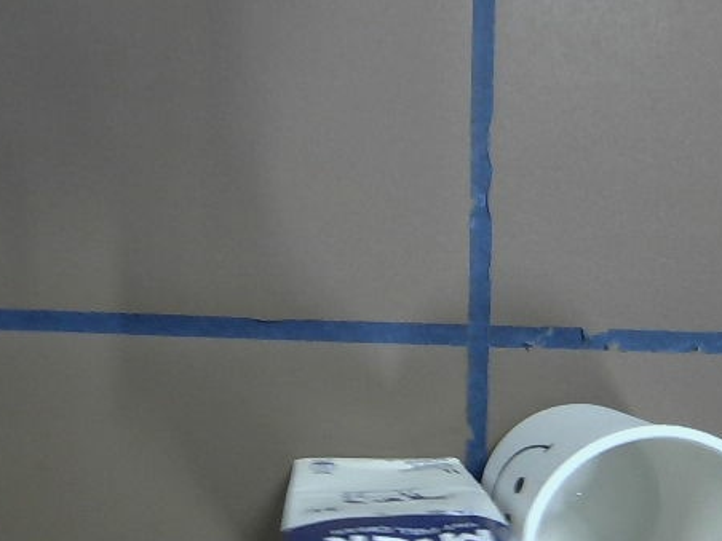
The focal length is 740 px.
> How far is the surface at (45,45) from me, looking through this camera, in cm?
32.9
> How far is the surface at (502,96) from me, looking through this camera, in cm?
33.9
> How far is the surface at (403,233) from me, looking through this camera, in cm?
33.5
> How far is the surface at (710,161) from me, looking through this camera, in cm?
34.3
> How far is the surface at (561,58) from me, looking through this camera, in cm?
34.1
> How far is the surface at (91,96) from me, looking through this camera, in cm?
33.0
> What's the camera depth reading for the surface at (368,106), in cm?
33.6
